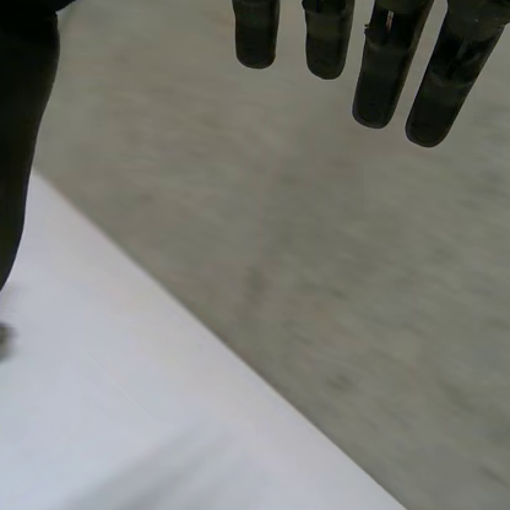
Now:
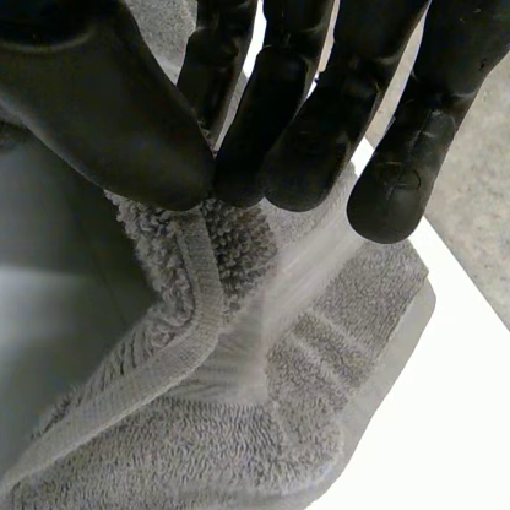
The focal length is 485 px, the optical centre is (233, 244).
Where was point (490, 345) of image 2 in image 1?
[336, 489]
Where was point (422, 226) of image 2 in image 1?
[255, 387]
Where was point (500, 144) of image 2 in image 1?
[297, 299]
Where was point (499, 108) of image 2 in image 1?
[287, 270]
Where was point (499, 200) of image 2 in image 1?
[311, 346]
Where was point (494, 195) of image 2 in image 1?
[306, 343]
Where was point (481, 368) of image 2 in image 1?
out of view
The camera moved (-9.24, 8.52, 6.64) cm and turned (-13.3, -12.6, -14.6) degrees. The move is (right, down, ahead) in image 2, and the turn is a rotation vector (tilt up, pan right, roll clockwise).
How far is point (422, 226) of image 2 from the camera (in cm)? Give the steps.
In image 1: (255, 387)
Lens distortion: small
With the camera's turn undone = (255, 387) rotated by (13.3, 12.6, 14.6) degrees = (338, 288)
Disparity in x = 338 - 422 = -84 px
Pixels from centre = 338 - 233 = 105 px
Depth = (focal length × move right - pixels from centre × move ahead) / disparity = (485 × (-9.24) - 105 × 6.64) / (-84) = (-4481.4 - 697.2) / (-84) = -5178.6 / (-84) = 61.7 cm
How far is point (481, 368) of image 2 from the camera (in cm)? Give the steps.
In image 1: out of view, so can't triangulate
Estimated depth ≈ 47.8 cm
